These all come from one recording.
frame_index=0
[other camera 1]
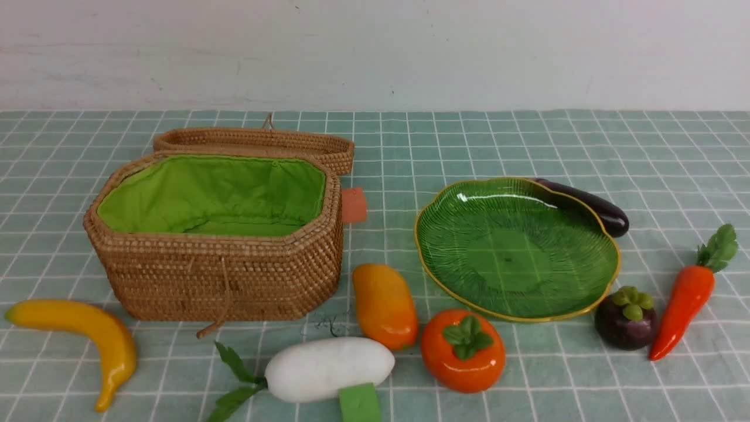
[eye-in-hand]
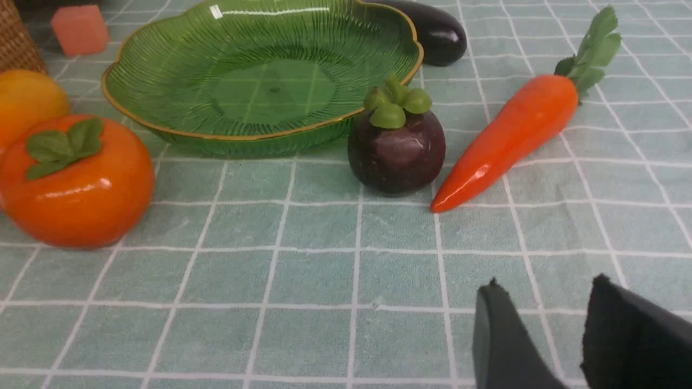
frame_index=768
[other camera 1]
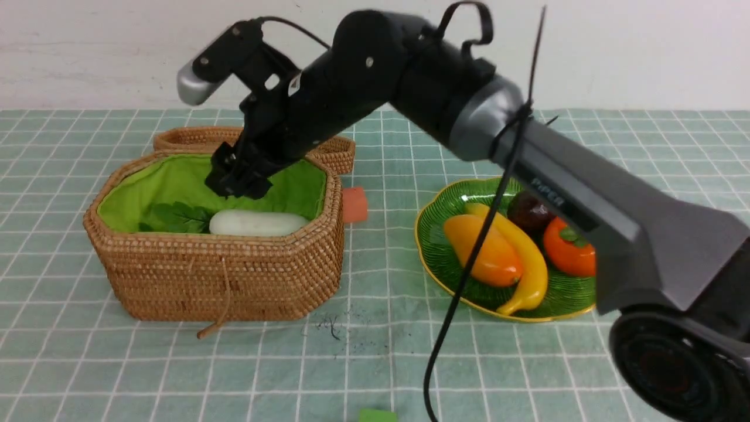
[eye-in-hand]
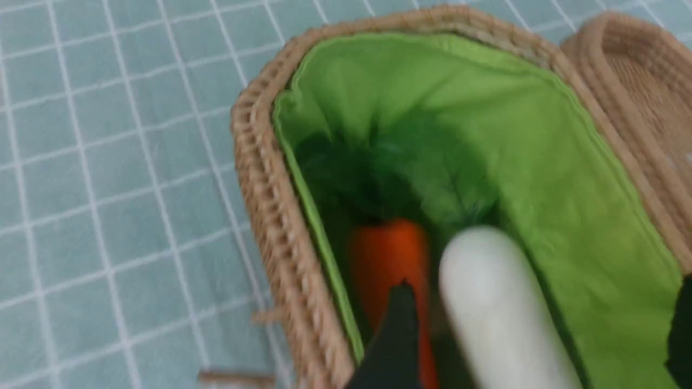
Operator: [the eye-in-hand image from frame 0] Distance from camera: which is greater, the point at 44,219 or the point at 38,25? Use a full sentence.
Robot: Of the two, the point at 44,219 and the point at 38,25, the farther is the point at 38,25.
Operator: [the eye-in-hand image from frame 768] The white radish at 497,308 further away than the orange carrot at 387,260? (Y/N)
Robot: N
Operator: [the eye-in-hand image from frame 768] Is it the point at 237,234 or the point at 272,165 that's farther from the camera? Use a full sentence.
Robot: Depth comparison of the point at 237,234 and the point at 272,165: the farther is the point at 237,234.
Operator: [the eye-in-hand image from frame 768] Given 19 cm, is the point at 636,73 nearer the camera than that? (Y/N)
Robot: N
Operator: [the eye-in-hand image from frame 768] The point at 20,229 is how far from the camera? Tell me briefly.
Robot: The depth at the point at 20,229 is 31.7 cm.
